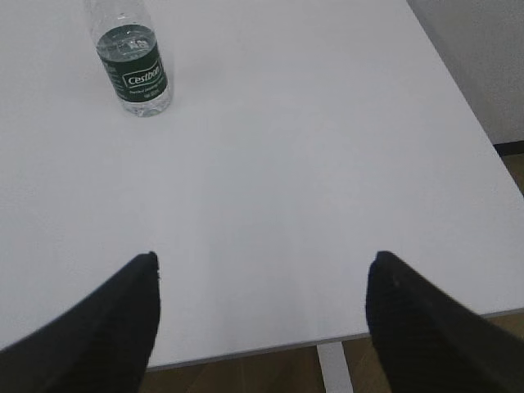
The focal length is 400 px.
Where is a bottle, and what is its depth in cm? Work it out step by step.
Pixel: (133, 65)
Endpoints: (103, 65), (157, 40)
Apparent span = √((157 - 103)² + (65 - 40)²) = 60 px
Real span ≈ 5.8 cm
Distance from the camera = focal length × real span / apparent span = 400 × 5.8 / 60 = 38.7 cm
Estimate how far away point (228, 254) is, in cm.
35.6
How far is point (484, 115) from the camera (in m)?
1.070
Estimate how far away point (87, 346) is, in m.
0.075
